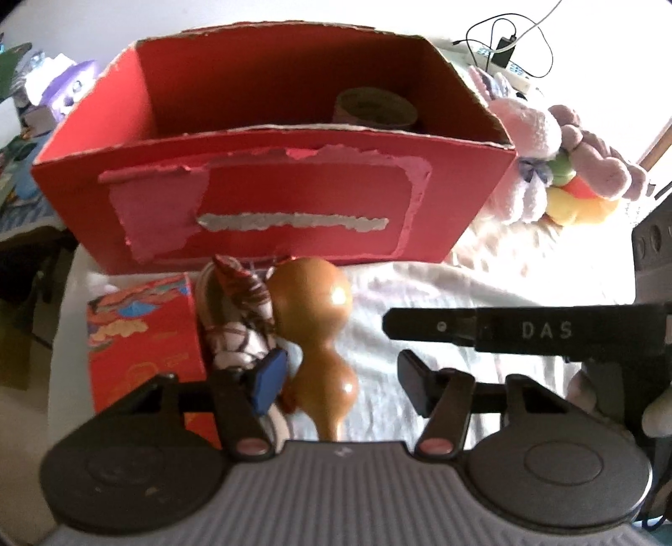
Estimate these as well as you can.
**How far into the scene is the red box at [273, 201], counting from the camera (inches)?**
7 in

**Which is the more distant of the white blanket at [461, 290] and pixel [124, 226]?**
The white blanket at [461, 290]

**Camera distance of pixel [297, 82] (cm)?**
28 cm

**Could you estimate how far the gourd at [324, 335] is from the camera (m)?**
0.18 m

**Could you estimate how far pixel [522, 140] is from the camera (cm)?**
22 cm

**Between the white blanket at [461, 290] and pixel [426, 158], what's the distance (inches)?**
5 in

